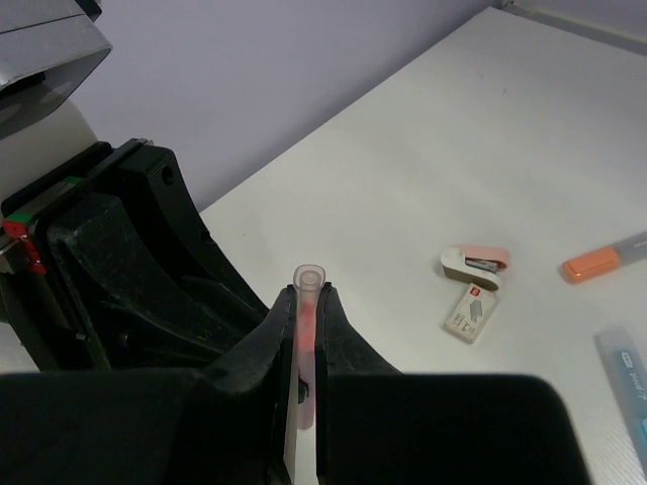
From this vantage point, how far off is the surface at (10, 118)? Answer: Approx. 4.2 inches
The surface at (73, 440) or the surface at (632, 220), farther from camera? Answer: The surface at (632, 220)
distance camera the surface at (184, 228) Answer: Approx. 6.5 inches
